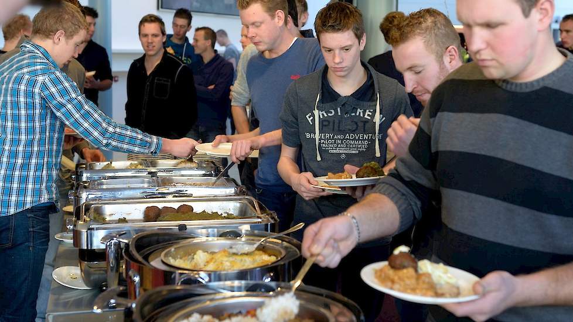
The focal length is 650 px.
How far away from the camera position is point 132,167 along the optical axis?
2.89 m

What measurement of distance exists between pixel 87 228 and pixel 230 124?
5.61 m

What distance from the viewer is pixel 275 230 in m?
1.79

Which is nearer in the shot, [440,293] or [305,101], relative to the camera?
[440,293]

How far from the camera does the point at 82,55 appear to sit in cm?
513

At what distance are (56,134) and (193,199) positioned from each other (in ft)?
2.05

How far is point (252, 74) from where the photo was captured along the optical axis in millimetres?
2750

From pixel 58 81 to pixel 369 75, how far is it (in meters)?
1.06

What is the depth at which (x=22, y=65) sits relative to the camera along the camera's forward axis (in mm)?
2240

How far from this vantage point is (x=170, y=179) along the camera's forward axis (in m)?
2.58

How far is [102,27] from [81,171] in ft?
14.2

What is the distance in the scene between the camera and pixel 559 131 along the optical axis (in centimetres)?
111

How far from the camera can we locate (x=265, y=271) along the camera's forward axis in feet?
4.32

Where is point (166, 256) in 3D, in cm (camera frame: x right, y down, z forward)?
(-26, 21, 144)

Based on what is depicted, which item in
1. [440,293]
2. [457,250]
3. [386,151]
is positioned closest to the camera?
[440,293]

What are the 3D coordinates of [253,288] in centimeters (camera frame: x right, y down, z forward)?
(-6, 23, 121)

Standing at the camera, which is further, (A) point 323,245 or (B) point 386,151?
(B) point 386,151

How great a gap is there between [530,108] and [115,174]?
1912mm

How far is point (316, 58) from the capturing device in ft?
8.72

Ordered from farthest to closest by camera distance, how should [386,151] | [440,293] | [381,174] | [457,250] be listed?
1. [386,151]
2. [381,174]
3. [457,250]
4. [440,293]

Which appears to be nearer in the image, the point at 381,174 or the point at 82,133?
the point at 381,174

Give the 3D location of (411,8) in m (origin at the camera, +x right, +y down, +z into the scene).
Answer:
(0.98, -1.19, 5.11)

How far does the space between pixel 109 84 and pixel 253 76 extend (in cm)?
279
